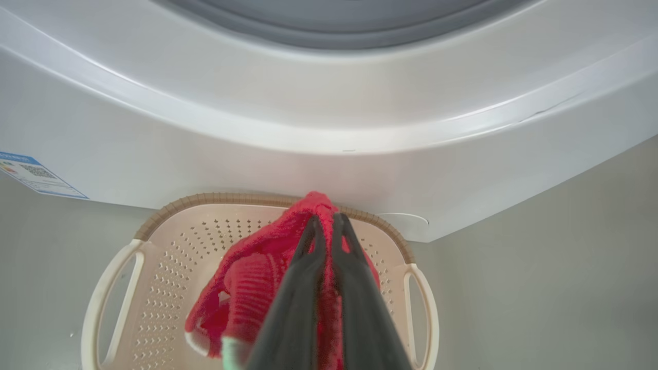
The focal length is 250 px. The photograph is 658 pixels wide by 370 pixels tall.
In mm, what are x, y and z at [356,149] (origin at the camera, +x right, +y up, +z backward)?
(26, 46, -225)

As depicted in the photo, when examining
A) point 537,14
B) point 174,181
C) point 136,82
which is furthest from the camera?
point 174,181

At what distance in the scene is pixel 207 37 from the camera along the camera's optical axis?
156 mm

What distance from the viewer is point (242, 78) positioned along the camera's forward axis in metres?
0.18

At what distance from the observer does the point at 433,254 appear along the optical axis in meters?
0.51

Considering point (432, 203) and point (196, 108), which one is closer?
point (196, 108)

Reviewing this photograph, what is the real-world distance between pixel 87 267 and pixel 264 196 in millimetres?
261

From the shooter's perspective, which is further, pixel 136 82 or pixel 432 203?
pixel 432 203

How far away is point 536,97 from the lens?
0.17 metres

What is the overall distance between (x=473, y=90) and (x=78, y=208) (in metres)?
0.49

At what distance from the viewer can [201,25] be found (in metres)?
0.15

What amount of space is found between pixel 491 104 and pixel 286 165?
18.2cm

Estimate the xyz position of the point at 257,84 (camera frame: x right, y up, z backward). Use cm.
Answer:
(-5.2, 8.7, -18.6)

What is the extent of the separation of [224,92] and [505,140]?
0.23 meters

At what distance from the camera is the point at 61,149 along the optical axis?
0.23 meters

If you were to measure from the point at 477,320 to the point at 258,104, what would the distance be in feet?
1.78

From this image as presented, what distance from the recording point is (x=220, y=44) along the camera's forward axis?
16.1cm

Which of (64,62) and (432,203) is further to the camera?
(432,203)

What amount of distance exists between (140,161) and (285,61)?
0.606 ft

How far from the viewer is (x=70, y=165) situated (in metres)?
0.26

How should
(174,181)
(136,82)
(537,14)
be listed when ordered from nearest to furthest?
(537,14) → (136,82) → (174,181)

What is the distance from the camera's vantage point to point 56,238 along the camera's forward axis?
1.056 ft

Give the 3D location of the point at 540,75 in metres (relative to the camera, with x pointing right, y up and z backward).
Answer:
(0.144, 0.085, -0.162)
